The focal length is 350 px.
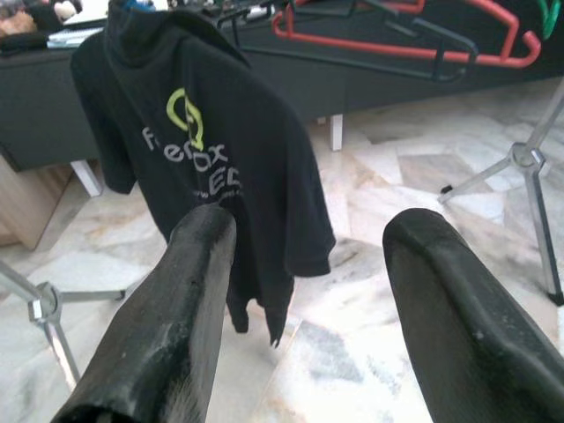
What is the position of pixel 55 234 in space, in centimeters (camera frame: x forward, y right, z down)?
(120.8, -79.4, 8.1)

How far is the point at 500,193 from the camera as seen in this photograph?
3.872ft

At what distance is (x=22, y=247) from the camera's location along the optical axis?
117.1 centimetres

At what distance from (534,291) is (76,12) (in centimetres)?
159.2

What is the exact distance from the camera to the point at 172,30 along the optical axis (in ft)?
1.086

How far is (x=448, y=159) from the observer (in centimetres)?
132.8

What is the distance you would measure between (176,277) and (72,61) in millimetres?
467

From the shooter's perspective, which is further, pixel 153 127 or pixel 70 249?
pixel 70 249

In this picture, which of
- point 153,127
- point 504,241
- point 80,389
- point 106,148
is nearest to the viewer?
point 80,389

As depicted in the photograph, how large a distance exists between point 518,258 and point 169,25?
1064 mm

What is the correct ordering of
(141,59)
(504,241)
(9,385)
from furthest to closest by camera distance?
(504,241) → (9,385) → (141,59)

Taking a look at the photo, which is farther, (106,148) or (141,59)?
(106,148)

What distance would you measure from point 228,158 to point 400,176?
98.4cm

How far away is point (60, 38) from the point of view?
37.74 inches

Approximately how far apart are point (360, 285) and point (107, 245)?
82.0 centimetres

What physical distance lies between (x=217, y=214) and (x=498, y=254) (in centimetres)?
111.1

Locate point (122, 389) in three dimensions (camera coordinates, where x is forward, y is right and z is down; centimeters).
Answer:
(6.2, -2.9, 3.2)

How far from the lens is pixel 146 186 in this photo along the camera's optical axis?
1.902ft

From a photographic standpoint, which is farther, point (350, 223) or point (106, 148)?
point (350, 223)

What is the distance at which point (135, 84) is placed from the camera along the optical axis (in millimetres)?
375

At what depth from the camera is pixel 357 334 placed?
0.855 meters

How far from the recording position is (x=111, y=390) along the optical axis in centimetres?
6.2

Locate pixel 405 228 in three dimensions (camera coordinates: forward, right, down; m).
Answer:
(0.091, 0.031, 0.004)
